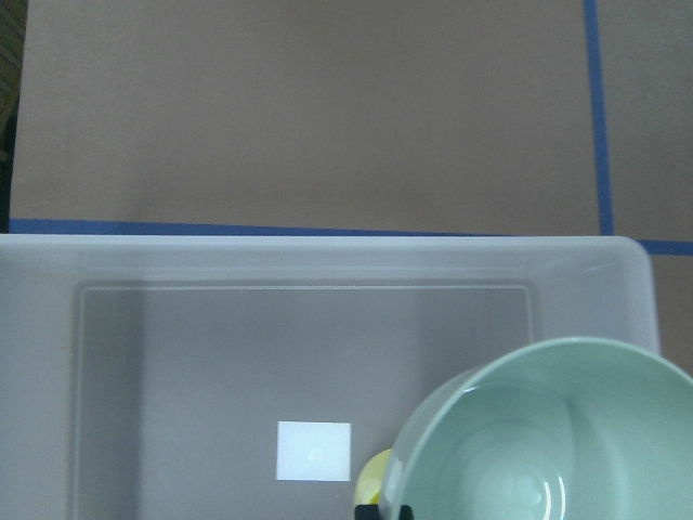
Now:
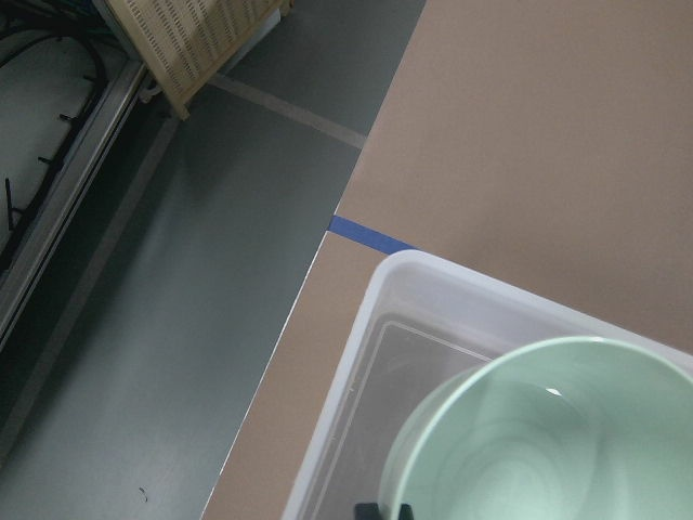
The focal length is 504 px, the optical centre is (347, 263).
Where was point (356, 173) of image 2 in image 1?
[17, 178]
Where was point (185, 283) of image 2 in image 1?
hidden
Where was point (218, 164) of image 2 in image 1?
hidden
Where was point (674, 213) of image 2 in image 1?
[293, 115]
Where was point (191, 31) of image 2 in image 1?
out of view
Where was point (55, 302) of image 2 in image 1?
out of view
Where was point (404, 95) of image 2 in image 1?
[37, 96]
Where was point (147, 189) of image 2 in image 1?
out of view
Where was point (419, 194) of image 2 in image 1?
[77, 175]
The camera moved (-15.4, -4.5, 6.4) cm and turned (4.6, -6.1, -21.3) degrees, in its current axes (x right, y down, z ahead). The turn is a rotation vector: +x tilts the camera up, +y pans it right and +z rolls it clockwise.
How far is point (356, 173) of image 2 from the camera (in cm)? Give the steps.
Same point in image 1: (17, 178)
Lens distortion: small
Without the rotation = (17, 178) rotated by (-4.6, 6.1, 21.3) degrees = (134, 126)
Shift in x = 134 - 356 = -222 px
Pixels from centre = 134 - 347 = -213 px
Depth = (focal length * move right - pixels from centre * move ahead) / shift = (504 * (-15.4) - (-213) * 6.4) / (-222) = (-7761.6 - (-1363.2)) / (-222) = -6398.4 / (-222) = 28.8 cm
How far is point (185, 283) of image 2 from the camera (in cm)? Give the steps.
Same point in image 1: hidden, so can't triangulate
Depth by eye: about 109.6 cm
